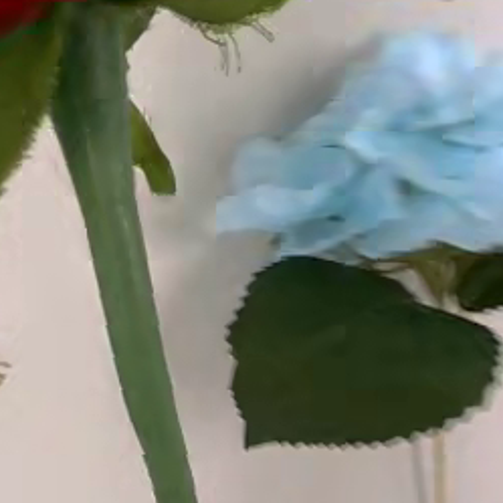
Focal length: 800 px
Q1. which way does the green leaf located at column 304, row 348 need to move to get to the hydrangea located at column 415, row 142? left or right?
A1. Right

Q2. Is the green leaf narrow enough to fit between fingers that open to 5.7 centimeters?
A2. Nope

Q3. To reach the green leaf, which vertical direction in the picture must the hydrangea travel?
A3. Down

